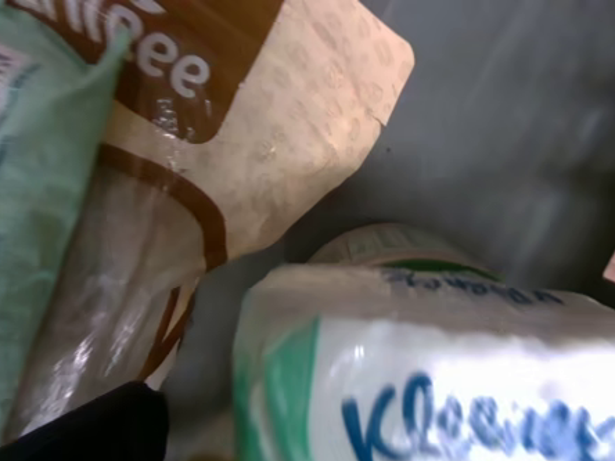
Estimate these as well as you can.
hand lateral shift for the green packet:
left by 66 mm
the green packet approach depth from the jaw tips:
18 mm
